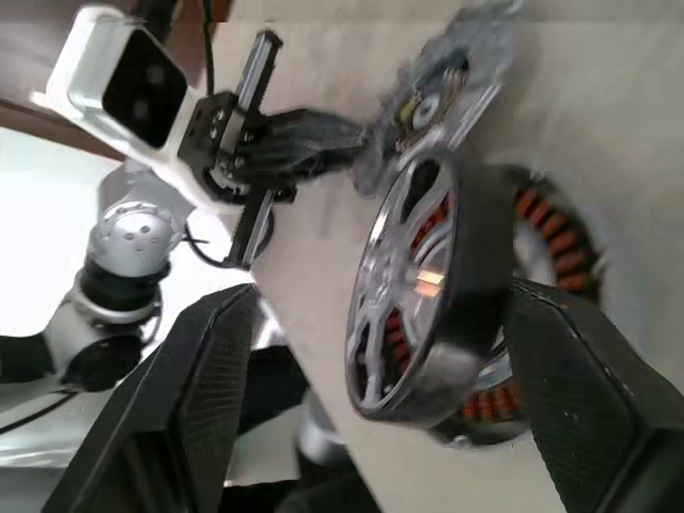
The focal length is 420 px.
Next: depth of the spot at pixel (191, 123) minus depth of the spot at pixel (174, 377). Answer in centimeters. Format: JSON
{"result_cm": 14.2}
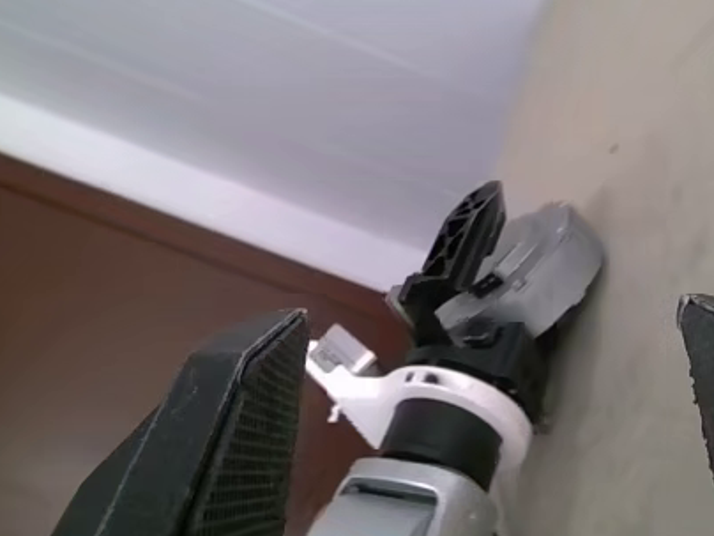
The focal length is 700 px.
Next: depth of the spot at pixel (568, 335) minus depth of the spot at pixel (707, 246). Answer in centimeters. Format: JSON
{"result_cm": 10.5}
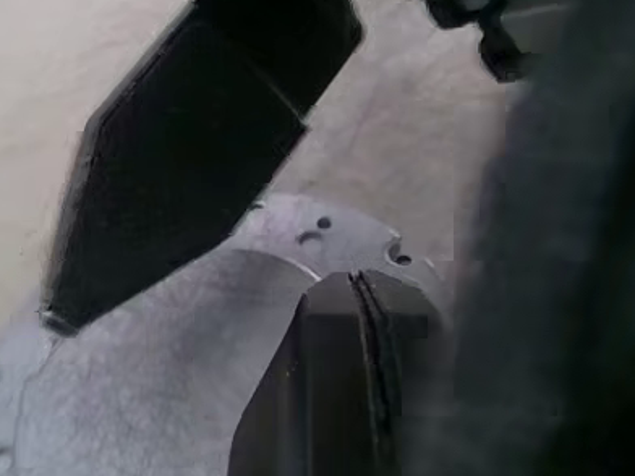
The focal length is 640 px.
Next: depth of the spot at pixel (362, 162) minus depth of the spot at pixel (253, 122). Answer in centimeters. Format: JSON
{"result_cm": 6.5}
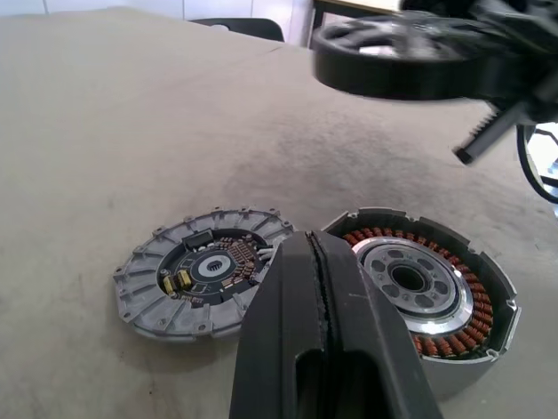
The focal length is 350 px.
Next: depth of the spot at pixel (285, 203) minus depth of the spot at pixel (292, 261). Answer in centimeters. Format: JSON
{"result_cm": 16.2}
